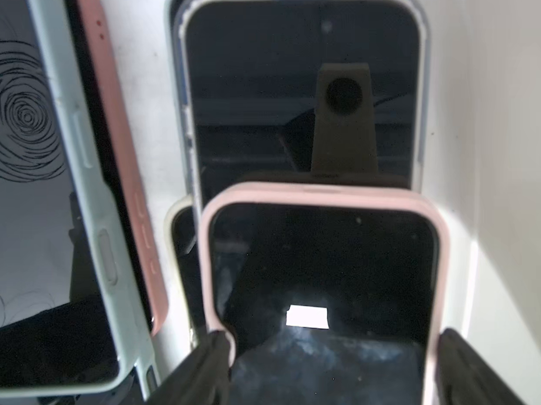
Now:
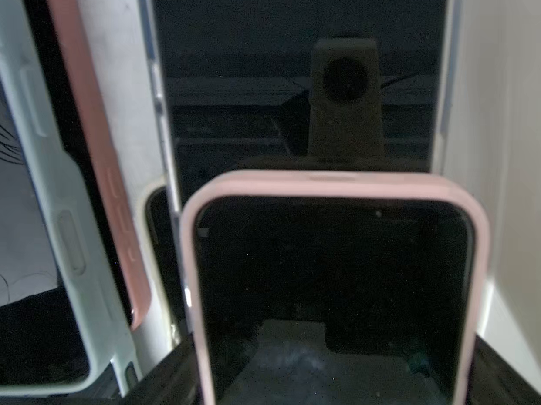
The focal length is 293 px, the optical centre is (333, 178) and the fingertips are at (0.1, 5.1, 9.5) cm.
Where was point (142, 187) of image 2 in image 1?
[165, 207]
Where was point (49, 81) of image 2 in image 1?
[93, 121]
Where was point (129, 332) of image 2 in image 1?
[149, 338]
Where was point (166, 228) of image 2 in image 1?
[191, 244]
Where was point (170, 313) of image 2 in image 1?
[189, 319]
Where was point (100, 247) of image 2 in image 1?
[128, 261]
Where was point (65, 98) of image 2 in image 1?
[103, 133]
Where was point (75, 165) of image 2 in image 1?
[110, 190]
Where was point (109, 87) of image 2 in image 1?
[137, 122]
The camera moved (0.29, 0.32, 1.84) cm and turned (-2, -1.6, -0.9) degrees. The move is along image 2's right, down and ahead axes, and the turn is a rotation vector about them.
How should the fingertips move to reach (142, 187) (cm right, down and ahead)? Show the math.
Same point in image 1: (165, 207)
Lens distortion: small
With the camera's turn undone = (165, 207) rotated by (2, 1.6, 0.9) degrees = (176, 194)
Parallax in x = 176 - 142 = 34 px
Pixels from centre = 176 - 333 = -157 px
Depth = (focal length * move right - pixels from centre * move ahead) / parallax = (293 * 0.29 - (-157) * 1.84) / 34 = (84.97 - (-288.88)) / 34 = 373.85 / 34 = 11.0 cm
Right of the camera = (x - centre x) * depth / focal length = (142 - 333) * 11.0 / 293 = -7.2 cm
Down from the camera = (y - centre y) * depth / focal length = (187 - 178) * 11.0 / 293 = 0.3 cm
Offset = (right, down, depth) - fingertips = (-7.2, 0.3, 11.0) - (0.1, 5.1, 9.5) = (-7.3, -4.8, 1.5) cm
Between the fingers? no
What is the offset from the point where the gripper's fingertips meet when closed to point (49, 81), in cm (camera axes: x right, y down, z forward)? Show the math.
Same point in image 1: (93, 121)
Lens distortion: small
With the camera's turn undone = (93, 121) rotated by (2, 1.6, 0.9) degrees = (106, 108)
Parallax in x = 106 - 49 = 57 px
Pixels from centre = 106 - 333 = -227 px
Depth = (focal length * move right - pixels from centre * move ahead) / parallax = (293 * 0.29 - (-227) * 1.84) / 57 = (84.97 - (-417.68)) / 57 = 502.65 / 57 = 8.8 cm
Right of the camera ≈ -8.6 cm
Down from the camera ≈ -2.7 cm
Offset = (right, down, depth) - fingertips = (-8.6, -2.7, 8.8) - (0.1, 5.1, 9.5) = (-8.7, -7.8, -0.7) cm
Between the fingers? no
